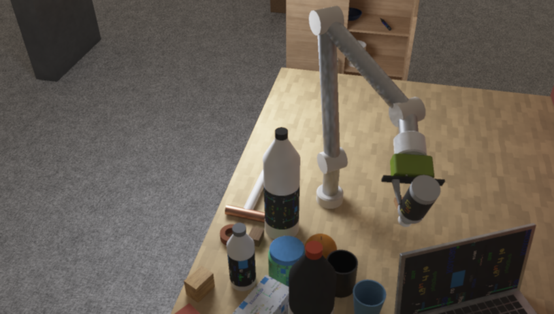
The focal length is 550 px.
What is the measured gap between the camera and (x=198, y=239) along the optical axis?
221.8cm

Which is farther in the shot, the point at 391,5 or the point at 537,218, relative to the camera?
the point at 391,5

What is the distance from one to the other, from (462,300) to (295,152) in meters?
0.494

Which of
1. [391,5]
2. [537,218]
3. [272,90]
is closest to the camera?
[537,218]

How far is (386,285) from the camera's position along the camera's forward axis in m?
1.268

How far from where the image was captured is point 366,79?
121.3 cm

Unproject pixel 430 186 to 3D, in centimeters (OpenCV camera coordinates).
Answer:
(29.0, 5.6, 103.3)

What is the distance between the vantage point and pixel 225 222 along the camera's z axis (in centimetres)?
143.2

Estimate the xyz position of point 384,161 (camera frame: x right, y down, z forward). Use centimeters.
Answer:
(32.0, 1.3, 162.2)

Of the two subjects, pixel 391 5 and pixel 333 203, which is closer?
pixel 333 203

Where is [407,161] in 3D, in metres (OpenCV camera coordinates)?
(0.269, 0.009, 1.125)

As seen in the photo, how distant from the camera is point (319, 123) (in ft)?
5.818

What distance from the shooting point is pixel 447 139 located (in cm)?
170.4

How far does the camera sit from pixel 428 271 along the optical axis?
1.126 metres

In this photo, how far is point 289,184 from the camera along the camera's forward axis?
1.264 m

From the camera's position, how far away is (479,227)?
4.617 ft

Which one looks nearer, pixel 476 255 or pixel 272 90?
pixel 476 255

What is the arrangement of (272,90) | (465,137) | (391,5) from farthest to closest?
(391,5) > (272,90) > (465,137)

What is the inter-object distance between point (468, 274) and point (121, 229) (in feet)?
5.018

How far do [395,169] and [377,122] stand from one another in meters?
0.679

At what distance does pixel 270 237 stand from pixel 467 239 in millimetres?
492

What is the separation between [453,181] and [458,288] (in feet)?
1.445

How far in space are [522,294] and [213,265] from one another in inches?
28.17
